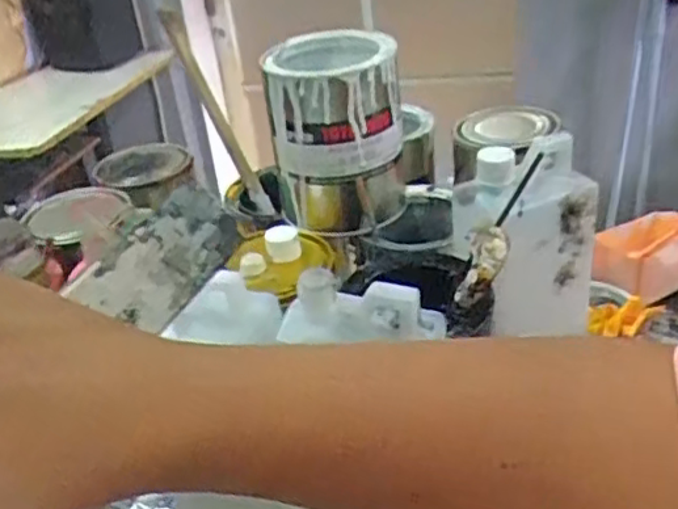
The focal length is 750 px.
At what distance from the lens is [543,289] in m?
0.586

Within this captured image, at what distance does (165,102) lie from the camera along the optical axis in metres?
2.089

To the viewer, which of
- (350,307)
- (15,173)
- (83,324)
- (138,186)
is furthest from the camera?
(15,173)

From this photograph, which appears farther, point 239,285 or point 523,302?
point 523,302

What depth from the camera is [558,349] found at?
0.951 feet

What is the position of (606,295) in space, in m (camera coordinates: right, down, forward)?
(0.263, 0.041, 0.740)

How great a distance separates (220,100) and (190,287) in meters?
2.088

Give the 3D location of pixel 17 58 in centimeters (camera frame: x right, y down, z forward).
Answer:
(-81.5, -49.7, 189.5)

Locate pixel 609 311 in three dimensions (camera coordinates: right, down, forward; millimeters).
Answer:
(252, 53, 703)

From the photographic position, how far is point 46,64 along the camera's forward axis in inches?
74.12

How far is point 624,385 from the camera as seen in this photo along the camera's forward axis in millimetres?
286

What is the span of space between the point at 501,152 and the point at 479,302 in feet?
0.349

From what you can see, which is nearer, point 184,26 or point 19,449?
point 19,449

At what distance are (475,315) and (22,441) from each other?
381 millimetres

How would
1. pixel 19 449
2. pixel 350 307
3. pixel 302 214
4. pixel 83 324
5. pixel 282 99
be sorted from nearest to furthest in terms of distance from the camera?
1. pixel 19 449
2. pixel 83 324
3. pixel 350 307
4. pixel 282 99
5. pixel 302 214

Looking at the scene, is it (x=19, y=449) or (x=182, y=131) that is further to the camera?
(x=182, y=131)

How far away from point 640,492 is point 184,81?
1.949 meters

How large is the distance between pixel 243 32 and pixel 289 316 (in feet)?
5.923

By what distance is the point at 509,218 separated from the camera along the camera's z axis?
53.5 centimetres

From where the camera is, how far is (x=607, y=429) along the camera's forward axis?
274mm

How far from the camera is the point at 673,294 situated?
0.787m

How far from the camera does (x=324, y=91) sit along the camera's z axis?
0.541 m

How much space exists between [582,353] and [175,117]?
6.510ft
